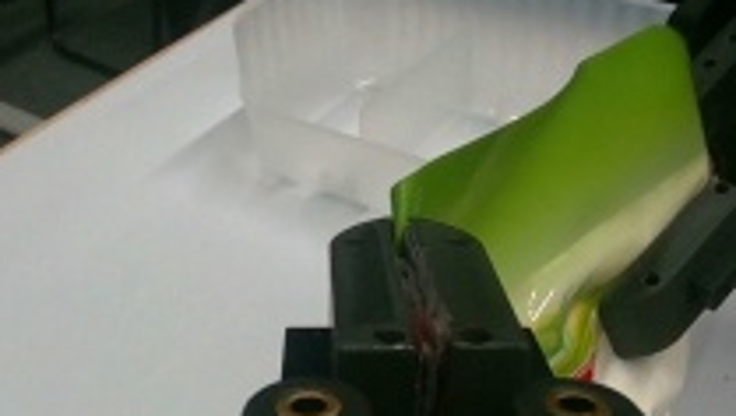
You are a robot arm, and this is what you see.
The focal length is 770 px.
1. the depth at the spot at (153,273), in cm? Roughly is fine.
The spot at (153,273) sits about 39 cm away.
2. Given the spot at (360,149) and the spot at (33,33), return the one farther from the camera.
My answer is the spot at (33,33).
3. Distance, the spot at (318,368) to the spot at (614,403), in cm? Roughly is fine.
Straight line: 3 cm.
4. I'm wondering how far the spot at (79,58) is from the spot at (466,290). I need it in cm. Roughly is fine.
They're about 208 cm apart.
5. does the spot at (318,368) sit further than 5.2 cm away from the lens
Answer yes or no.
Yes.
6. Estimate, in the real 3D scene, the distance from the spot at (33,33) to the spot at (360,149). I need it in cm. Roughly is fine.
Around 202 cm, point to point.
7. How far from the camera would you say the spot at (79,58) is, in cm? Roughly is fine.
About 198 cm from the camera.
